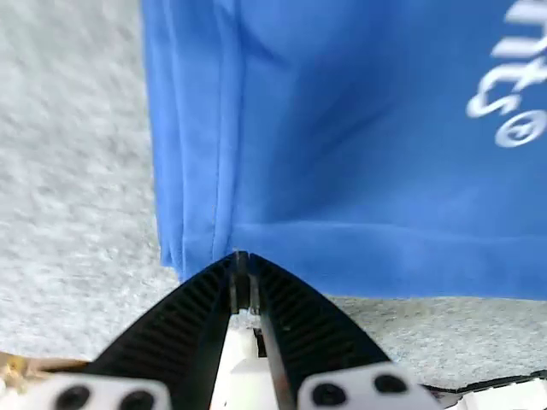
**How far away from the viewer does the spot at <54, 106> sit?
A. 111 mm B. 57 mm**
A.

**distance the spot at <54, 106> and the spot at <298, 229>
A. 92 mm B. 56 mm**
A.

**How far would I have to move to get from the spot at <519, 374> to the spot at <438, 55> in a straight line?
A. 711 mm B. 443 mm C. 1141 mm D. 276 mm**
D.

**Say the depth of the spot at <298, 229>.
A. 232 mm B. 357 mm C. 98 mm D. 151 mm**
D.

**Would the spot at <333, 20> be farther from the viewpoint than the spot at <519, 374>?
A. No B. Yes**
A.

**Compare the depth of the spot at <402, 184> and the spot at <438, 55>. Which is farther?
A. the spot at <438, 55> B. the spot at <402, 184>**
B.

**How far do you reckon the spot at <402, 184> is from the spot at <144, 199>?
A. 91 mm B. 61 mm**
A.

